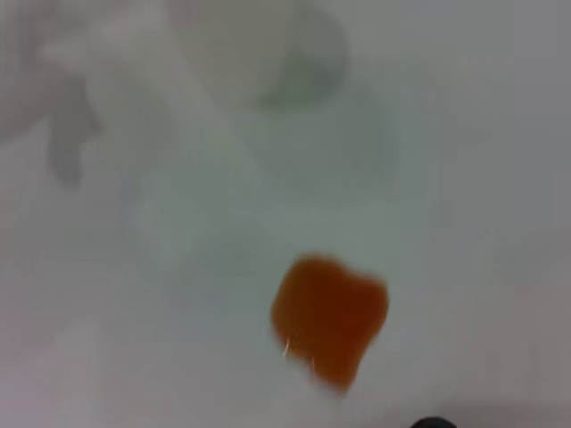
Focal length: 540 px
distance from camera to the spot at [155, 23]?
~31.5 centimetres
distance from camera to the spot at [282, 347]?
~24.0 centimetres
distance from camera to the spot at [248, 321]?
~24.5 centimetres
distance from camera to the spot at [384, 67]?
~30.5 centimetres
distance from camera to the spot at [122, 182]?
~27.4 centimetres
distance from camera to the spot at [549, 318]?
~24.9 centimetres
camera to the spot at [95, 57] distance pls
~30.5 centimetres
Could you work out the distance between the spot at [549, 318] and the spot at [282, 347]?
~12.3 centimetres
